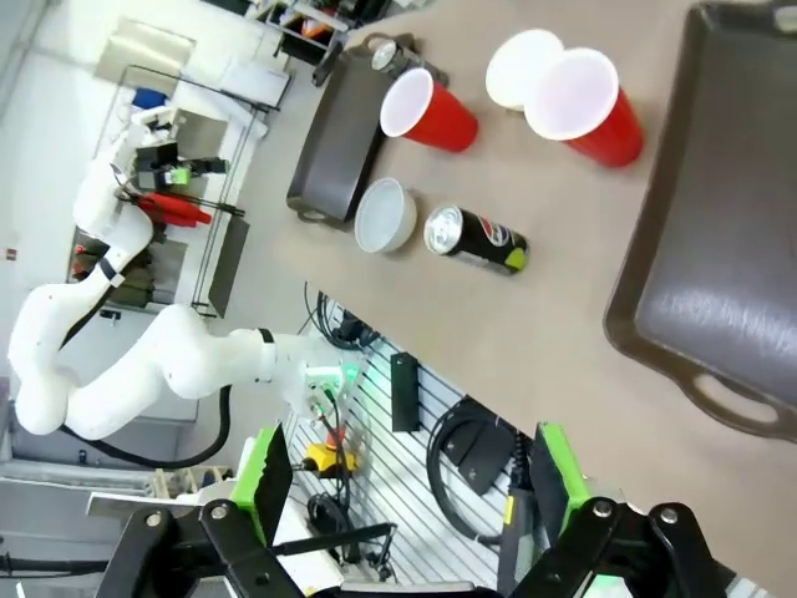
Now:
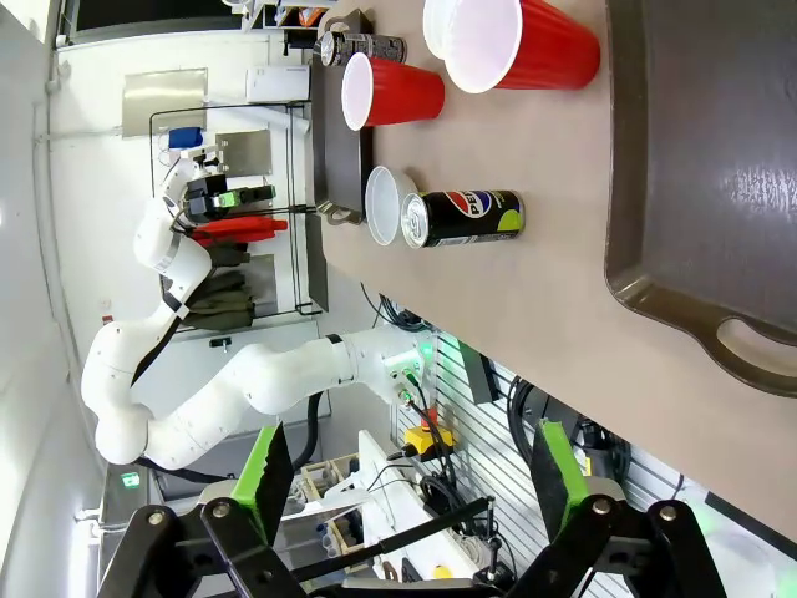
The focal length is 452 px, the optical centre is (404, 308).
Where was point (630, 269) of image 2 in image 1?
[623, 320]
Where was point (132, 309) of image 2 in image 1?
[38, 250]
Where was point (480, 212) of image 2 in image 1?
[499, 241]
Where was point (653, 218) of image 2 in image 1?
[652, 284]
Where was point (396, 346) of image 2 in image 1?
[322, 359]
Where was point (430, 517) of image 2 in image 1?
[312, 537]
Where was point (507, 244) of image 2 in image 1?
[502, 279]
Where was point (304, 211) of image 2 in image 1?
[232, 212]
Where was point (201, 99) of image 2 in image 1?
[178, 68]
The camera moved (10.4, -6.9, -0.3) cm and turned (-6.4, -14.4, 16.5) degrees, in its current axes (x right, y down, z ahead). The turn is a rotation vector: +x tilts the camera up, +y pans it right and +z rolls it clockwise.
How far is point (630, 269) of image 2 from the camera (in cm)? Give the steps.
Match in image 1: (623, 320)
Lens distortion: too large to triangulate
Depth ≈ 32.4 cm
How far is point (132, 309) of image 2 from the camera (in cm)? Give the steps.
Match in image 1: (38, 250)
Lens distortion: too large to triangulate
Depth ≈ 371.9 cm
